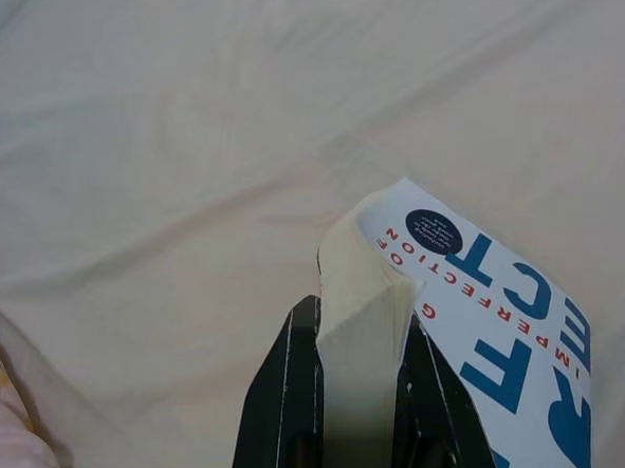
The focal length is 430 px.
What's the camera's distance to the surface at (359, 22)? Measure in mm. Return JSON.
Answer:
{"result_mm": 350}
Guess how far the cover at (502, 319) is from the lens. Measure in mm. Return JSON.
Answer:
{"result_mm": 172}
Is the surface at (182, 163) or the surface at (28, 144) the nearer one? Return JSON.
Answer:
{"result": "surface at (182, 163)"}
